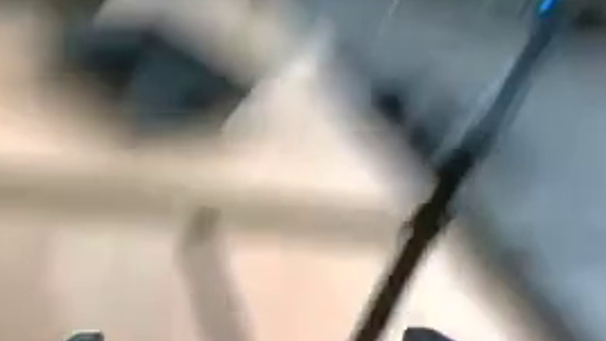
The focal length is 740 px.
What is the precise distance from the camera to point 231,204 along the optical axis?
20.6 cm

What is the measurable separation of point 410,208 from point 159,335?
17.6 cm

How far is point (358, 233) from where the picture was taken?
0.740ft

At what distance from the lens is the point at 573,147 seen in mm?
3250

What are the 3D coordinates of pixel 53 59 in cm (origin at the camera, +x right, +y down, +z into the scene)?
(-8.5, -3.8, 24.0)

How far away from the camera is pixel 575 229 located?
8.541 feet

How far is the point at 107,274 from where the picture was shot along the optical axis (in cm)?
38.3

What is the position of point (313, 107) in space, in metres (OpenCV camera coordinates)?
(0.002, -0.023, 0.280)

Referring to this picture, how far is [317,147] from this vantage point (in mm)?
252

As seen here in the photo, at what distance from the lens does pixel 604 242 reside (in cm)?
259.5

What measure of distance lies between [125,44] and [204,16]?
0.093 meters

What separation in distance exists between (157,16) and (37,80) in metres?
0.090

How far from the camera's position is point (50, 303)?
348 mm

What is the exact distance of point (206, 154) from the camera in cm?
22.1

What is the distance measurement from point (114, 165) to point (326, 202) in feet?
0.210

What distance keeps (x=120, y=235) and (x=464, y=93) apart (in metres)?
3.072

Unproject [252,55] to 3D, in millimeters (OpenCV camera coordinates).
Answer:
(-22, -47, 308)

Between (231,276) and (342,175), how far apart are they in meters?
0.199
